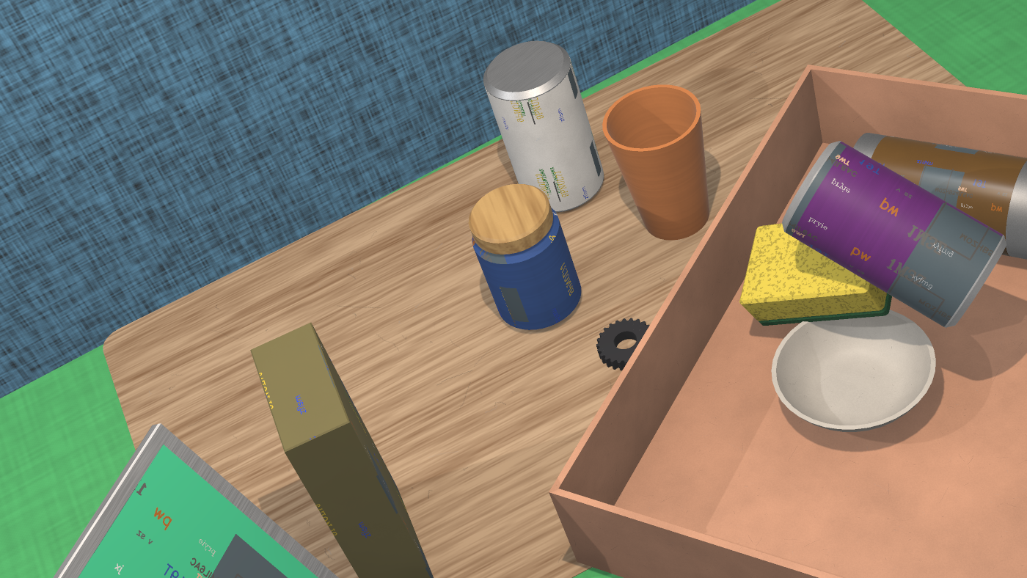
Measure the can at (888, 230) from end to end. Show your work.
Physical size ~ 12.1 cm
Opposite edges: (804, 180), (982, 285)
Apparent size = sqrt((982 - 804)**2 + (285 - 180)**2) = 207 px
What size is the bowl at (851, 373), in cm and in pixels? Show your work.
Physical size ~ 10.1 cm
Opposite edges: (773, 383), (935, 363)
Apparent size = sqrt((935 - 773)**2 + (383 - 363)**2) = 163 px
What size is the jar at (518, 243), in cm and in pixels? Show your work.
Physical size ~ 10.6 cm
Opposite edges: (500, 187), (547, 327)
Apparent size = sqrt((547 - 500)**2 + (327 - 187)**2) = 148 px
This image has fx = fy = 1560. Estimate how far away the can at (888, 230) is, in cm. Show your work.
Distance from the camera = focal length * physical size / apparent size = 1560 * 12.1 / 207 = 91.2 cm
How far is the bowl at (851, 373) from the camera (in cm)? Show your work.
Distance from the camera = focal length * physical size / apparent size = 1560 * 10.1 / 163 = 96.7 cm
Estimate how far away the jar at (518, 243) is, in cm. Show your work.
Distance from the camera = focal length * physical size / apparent size = 1560 * 10.6 / 148 = 111.7 cm
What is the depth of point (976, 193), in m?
1.020
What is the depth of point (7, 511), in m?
1.139
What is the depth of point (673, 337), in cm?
102.1
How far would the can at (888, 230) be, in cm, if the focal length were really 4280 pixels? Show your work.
Distance from the camera = focal length * physical size / apparent size = 4280 * 12.1 / 207 = 250.2 cm
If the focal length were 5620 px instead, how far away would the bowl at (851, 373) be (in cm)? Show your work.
Distance from the camera = focal length * physical size / apparent size = 5620 * 10.1 / 163 = 348.2 cm
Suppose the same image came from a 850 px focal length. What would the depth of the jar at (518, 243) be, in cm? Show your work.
Distance from the camera = focal length * physical size / apparent size = 850 * 10.6 / 148 = 60.9 cm
